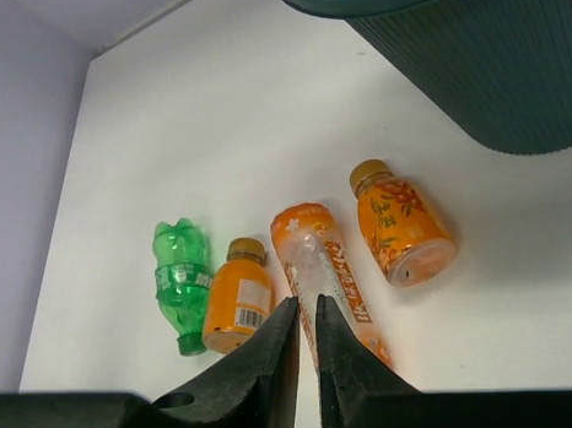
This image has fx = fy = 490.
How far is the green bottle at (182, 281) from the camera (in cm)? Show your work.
True size ~ 15.7 cm
Edges: (178, 221), (188, 354)
Apparent size = sqrt((188 - 178)**2 + (354 - 221)**2) = 133 px
Depth = focal length * true size / apparent size = 490 * 15.7 / 133 = 57.8 cm
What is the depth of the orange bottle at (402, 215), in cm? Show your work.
True size ~ 6.1 cm
Edges: (365, 240), (427, 200)
Apparent size = sqrt((427 - 365)**2 + (240 - 200)**2) = 74 px
Depth = focal length * true size / apparent size = 490 * 6.1 / 74 = 40.4 cm
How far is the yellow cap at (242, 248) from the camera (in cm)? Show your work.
True size ~ 3.9 cm
Edges: (228, 247), (264, 251)
Apparent size = sqrt((264 - 228)**2 + (251 - 247)**2) = 36 px
Depth = focal length * true size / apparent size = 490 * 3.9 / 36 = 53.1 cm
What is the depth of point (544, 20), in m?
0.231
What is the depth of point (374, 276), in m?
0.455
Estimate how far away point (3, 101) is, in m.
0.836
